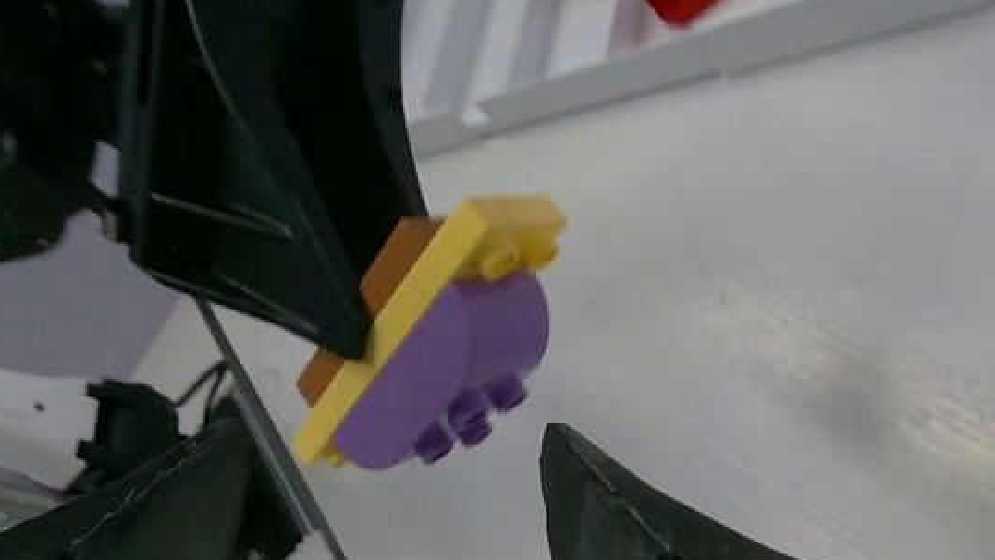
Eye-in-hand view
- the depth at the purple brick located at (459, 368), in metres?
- 0.16m.
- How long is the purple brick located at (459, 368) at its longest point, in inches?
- 2in.
